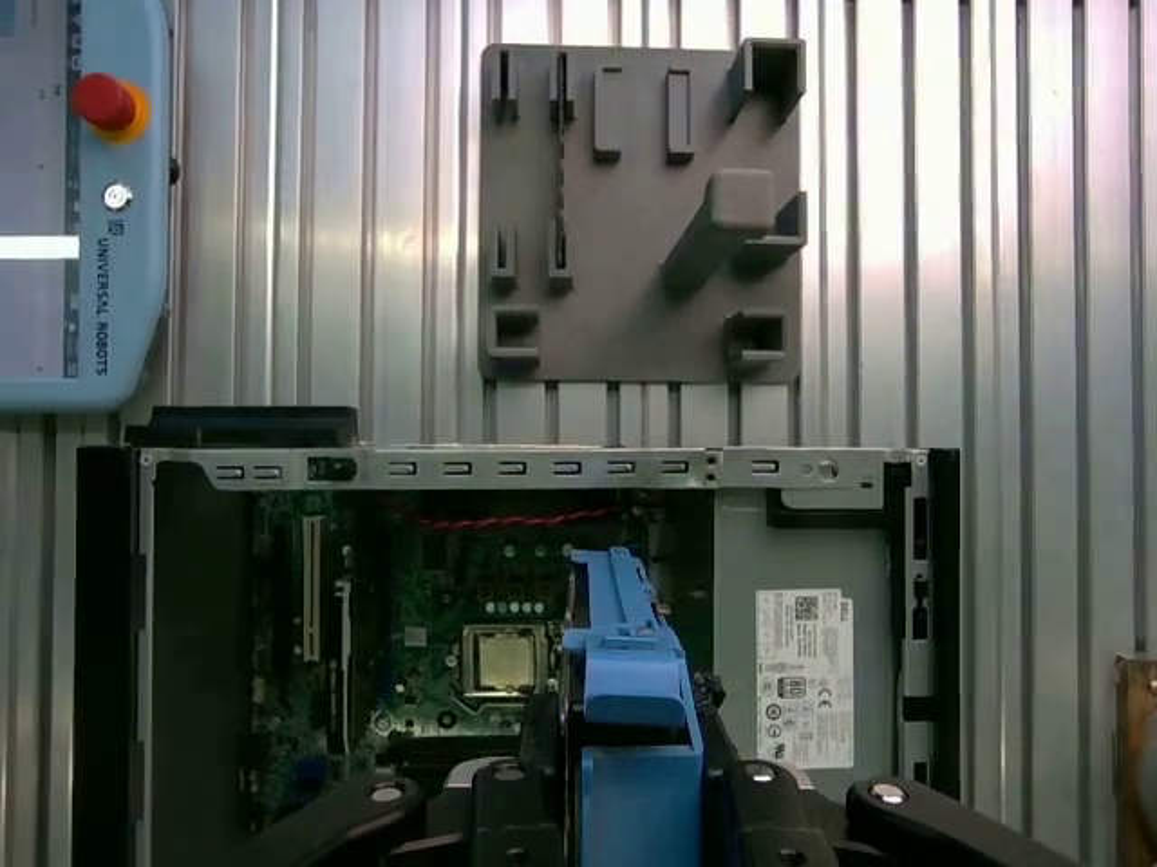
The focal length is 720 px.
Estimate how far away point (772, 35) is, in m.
0.472
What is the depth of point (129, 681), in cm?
28.3
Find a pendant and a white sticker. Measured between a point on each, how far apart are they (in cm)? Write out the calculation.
Pendant: pixel (82, 201), depth ~ 40.9 cm
White sticker: pixel (805, 660), depth ~ 30.8 cm
Gap across the image ~ 44.9 cm
Depth gap = 40.9 - 30.8 = 10.1 cm
Distance = sqrt(gap across the image**2 + depth gap**2) = sqrt(44.9**2 + 10.1**2) = 46.0 cm
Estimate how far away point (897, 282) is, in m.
0.474
